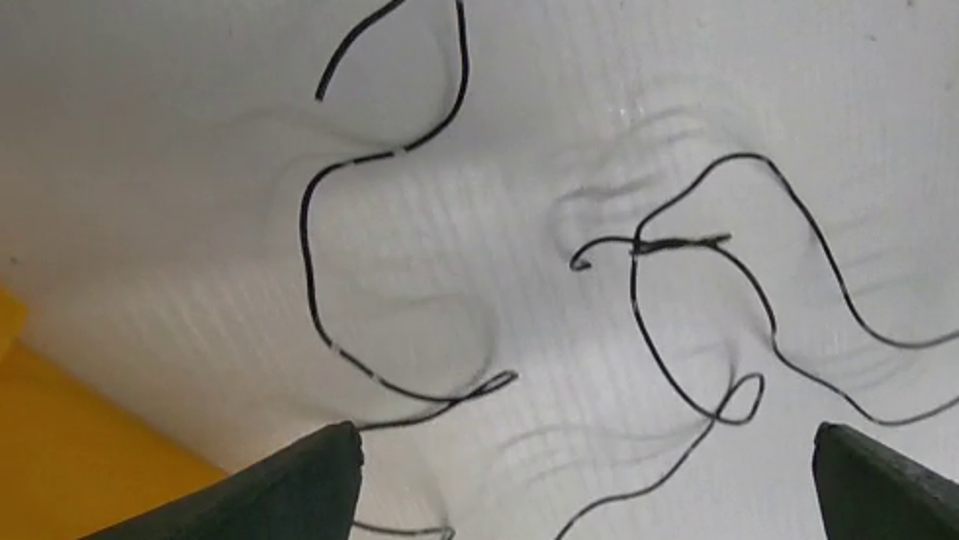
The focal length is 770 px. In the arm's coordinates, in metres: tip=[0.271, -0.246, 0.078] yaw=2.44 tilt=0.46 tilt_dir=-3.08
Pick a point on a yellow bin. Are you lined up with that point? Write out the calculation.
Yellow bin: at (65, 466)
Spot straight below the gripper: (505, 292)
Error right in the image ~ -0.099 m
Error up in the image ~ -0.007 m
Image right, in the arm's axes = (cos(yaw), sin(yaw)) = (cos(2.44), sin(2.44)) = (-0.764, 0.645)
Image up, in the arm's axes = (-sin(yaw), cos(yaw)) = (-0.645, -0.764)
Move = error right * image right + error up * image up = -0.099 * (-0.764, 0.645) + (-0.007) * (-0.645, -0.764) = (0.080, -0.059) m
Target = tip + move = (0.271, -0.246) + (0.080, -0.059) = (0.351, -0.305) m
Distance to move = sqrt(0.080**2 + (-0.059)**2) = 0.099 m
Lined up (within 0.02 m)? 0.099 >= 0.02, so no
